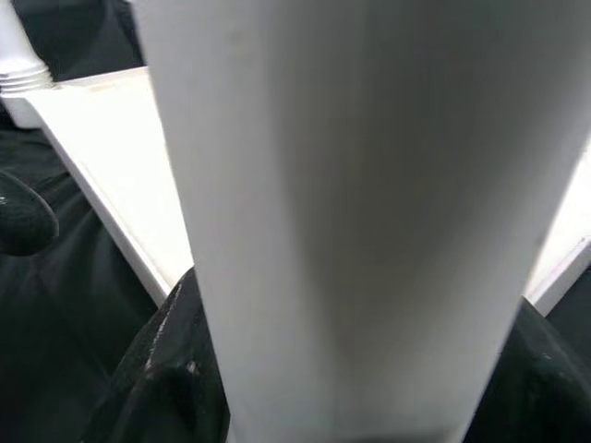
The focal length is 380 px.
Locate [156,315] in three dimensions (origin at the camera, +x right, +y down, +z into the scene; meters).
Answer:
(-0.024, 0.017, 0.065)

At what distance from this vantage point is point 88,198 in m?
0.235

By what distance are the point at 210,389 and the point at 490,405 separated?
0.045 meters

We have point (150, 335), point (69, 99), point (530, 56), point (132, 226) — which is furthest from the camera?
point (69, 99)

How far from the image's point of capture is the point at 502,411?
59 millimetres

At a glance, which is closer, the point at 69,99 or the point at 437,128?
the point at 437,128

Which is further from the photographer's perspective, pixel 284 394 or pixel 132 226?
pixel 132 226

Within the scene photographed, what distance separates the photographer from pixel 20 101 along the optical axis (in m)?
0.368

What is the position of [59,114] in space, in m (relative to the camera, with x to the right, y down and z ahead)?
(-0.215, -0.093, 0.338)

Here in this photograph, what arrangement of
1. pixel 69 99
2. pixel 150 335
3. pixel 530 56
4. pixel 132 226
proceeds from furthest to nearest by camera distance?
pixel 69 99 → pixel 132 226 → pixel 150 335 → pixel 530 56

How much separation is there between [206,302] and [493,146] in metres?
0.045

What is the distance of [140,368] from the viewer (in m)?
0.057

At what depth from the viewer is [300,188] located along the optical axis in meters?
0.047

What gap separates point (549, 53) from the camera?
40 millimetres

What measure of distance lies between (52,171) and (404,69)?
0.320 meters

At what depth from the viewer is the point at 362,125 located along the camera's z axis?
4.3cm

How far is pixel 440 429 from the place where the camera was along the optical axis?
0.192ft

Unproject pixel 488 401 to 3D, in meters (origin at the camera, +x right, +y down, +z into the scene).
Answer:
(0.031, 0.030, 0.060)

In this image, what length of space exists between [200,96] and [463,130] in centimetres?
3.1

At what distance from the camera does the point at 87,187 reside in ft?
0.770

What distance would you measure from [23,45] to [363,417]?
49.0cm

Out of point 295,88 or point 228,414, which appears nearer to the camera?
point 295,88

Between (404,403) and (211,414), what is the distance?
0.099 feet
